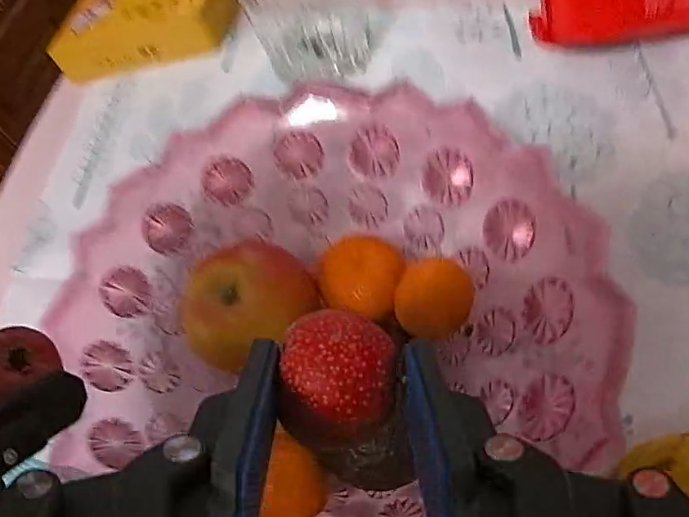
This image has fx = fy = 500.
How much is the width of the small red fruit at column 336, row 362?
1.0in
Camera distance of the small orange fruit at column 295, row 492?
7.2in
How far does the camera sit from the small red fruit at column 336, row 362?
4.2in
